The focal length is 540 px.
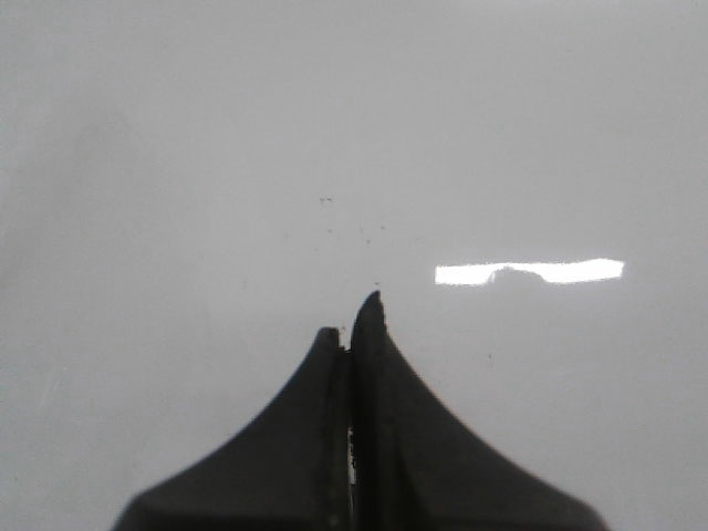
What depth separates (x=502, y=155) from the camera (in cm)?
38.2

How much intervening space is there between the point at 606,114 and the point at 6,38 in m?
0.444

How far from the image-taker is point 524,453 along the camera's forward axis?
0.361m

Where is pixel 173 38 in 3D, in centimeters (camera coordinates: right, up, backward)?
(-13.5, 15.1, -40.6)

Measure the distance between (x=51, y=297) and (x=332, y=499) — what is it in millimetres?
389

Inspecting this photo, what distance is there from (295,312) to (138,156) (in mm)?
161

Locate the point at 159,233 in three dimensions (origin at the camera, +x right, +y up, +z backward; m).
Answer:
(-0.140, 0.005, -0.389)

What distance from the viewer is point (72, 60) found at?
0.406 m

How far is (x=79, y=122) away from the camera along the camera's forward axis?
400 millimetres

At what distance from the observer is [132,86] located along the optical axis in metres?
0.401

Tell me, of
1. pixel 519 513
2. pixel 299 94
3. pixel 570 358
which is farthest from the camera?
pixel 299 94

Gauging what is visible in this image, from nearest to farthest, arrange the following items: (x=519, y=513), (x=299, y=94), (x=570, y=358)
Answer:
(x=519, y=513), (x=570, y=358), (x=299, y=94)

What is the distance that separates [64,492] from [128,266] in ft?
0.533

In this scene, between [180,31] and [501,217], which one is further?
[180,31]

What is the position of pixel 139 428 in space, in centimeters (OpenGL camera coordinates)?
(-14.9, -13.0, -37.8)

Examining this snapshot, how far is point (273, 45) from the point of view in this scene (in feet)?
1.312

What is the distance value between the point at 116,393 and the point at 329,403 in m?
0.344

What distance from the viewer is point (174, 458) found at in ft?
1.230

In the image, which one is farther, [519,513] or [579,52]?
[579,52]

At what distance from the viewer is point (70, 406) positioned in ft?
1.254

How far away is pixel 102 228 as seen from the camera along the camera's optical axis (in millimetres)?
392

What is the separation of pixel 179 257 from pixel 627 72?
0.342m

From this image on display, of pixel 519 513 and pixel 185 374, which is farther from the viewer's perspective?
pixel 185 374
